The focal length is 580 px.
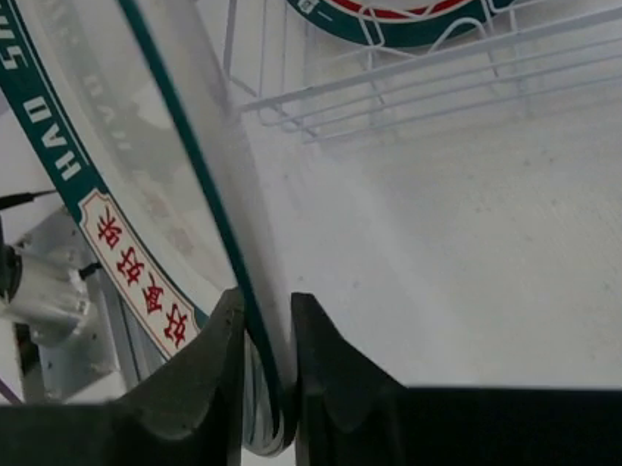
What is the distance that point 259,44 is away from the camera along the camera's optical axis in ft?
1.82

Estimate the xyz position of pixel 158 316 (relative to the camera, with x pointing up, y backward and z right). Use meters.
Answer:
(-0.031, -0.210, -0.056)

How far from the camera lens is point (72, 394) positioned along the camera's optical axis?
1.691ft

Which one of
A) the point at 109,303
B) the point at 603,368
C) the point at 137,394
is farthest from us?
the point at 109,303

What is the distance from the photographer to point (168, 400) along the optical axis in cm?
7.9

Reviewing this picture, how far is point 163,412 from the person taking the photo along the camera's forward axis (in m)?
0.07

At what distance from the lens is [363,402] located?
7.9 cm

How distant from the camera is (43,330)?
531 millimetres

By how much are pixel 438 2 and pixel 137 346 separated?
1.242ft

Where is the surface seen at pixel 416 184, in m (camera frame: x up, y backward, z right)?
(0.037, -0.439, 0.079)

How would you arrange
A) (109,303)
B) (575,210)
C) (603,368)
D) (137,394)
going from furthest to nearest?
(109,303)
(575,210)
(603,368)
(137,394)

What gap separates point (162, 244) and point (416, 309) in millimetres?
243

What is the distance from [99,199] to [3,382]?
44.6 cm

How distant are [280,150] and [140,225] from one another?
0.30 meters

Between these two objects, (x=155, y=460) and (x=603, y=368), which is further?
(x=603, y=368)

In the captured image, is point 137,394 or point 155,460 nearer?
point 155,460

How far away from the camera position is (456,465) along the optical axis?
33mm

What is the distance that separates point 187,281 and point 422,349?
239 millimetres

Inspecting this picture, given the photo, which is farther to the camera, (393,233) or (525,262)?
(393,233)

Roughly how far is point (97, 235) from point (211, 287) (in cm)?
6.1

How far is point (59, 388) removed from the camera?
52.5cm

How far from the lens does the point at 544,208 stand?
0.39 metres

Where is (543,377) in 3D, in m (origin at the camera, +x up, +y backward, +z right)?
(-0.088, -0.364, 0.141)
